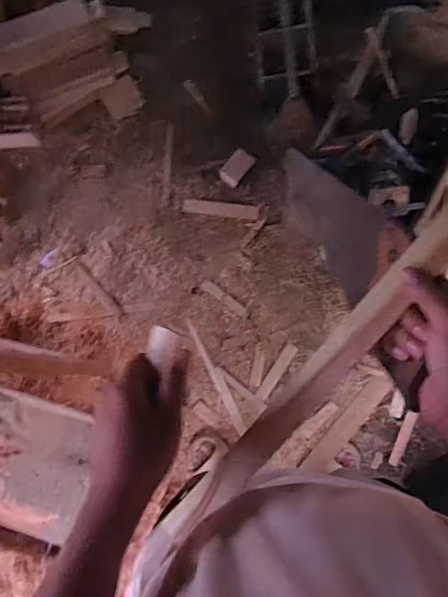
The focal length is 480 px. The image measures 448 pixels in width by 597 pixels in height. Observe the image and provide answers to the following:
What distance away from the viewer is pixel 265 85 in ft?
4.380

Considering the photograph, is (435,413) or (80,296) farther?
(80,296)

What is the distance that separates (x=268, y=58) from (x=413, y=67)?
15.39 inches

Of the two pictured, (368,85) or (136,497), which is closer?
(136,497)

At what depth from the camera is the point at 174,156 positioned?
143.4cm

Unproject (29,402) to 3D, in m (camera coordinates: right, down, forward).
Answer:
(-0.253, 0.135, 0.620)

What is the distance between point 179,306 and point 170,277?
0.090m

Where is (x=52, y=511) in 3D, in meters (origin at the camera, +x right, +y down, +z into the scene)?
(-0.217, 0.270, 0.601)

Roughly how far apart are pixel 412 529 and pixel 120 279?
3.715 feet

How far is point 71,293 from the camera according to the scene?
1.373 metres

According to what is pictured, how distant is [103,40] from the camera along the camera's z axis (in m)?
1.364

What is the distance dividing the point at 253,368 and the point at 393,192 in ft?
1.925

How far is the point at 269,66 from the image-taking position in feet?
4.330

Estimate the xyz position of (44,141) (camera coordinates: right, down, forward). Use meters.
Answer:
(-0.534, -0.469, 1.420)

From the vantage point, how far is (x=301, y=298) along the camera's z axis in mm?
1351

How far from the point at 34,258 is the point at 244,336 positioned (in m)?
0.656

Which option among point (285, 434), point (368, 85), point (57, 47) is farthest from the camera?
point (57, 47)

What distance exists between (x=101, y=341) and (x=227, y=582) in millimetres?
1069

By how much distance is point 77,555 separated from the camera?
379mm

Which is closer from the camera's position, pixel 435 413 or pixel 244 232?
pixel 435 413

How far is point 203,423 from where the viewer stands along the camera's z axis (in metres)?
1.286

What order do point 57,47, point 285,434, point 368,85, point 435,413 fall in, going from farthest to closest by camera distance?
point 57,47 → point 368,85 → point 285,434 → point 435,413

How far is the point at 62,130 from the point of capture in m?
1.434
